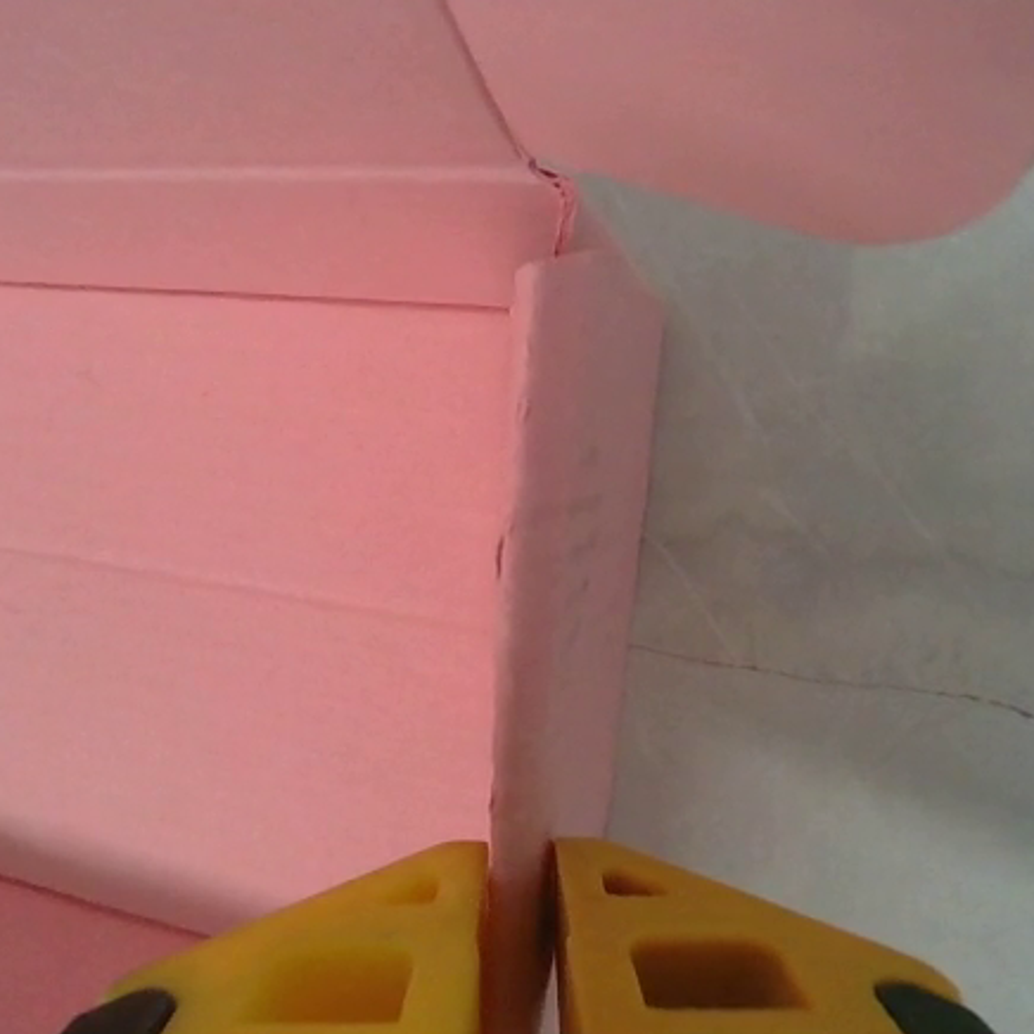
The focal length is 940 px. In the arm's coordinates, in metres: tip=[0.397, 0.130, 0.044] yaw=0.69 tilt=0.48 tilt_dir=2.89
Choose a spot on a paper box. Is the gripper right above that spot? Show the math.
Paper box: pixel (209, 378)
Spot straight below the gripper: (520, 892)
Gap right in the picture: about -0.055 m
Gap up in the picture: about 0.056 m
Picture right, in the arm's axes = (cos(yaw), sin(yaw)) = (cos(0.69), sin(0.69)) = (0.771, 0.637)
Picture up, in the arm's axes = (-sin(yaw), cos(yaw)) = (-0.637, 0.771)
Move = gap right * picture right + gap up * picture up = -0.055 * (0.771, 0.637) + 0.056 * (-0.637, 0.771) = (-0.078, 0.008) m
Target = tip + move = (0.397, 0.130) + (-0.078, 0.008) = (0.319, 0.138) m
Length of the move = sqrt((-0.078)^2 + 0.008^2) = 0.078 m
Lined up (within 0.02 m)? 0.078 >= 0.02, so no
